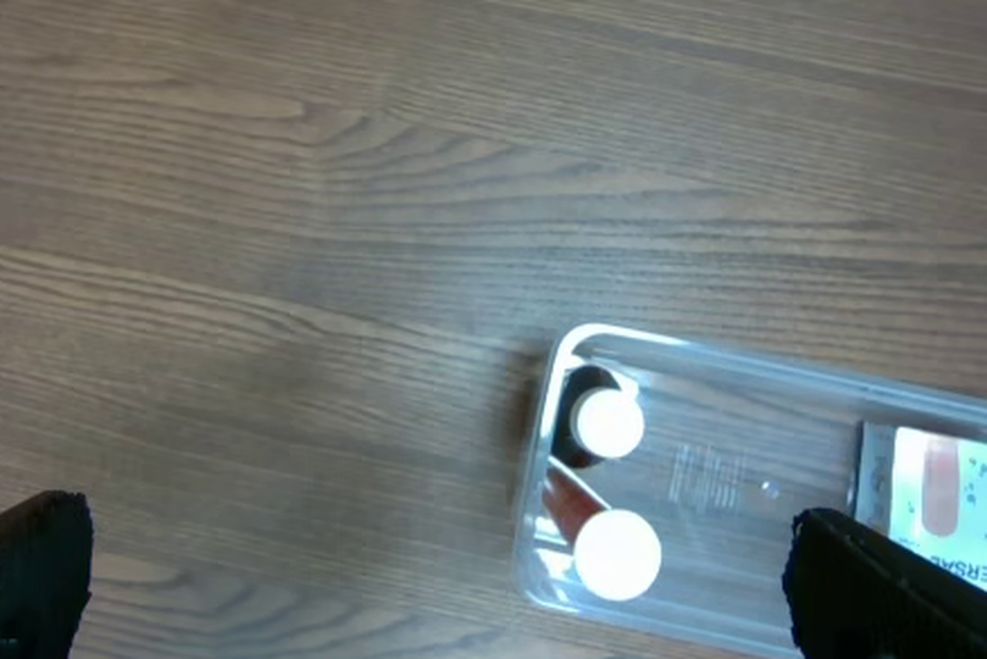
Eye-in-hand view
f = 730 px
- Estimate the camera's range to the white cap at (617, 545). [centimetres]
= 28.7
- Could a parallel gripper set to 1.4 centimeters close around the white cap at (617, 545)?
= nope
